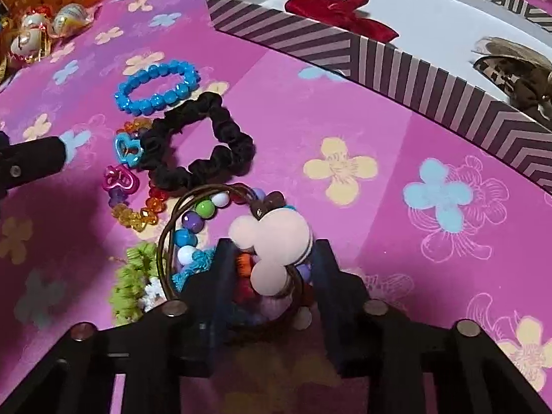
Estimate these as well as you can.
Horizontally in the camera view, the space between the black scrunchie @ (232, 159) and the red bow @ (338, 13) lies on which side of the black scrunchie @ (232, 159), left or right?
right
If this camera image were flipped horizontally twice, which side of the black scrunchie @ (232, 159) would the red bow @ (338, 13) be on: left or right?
right
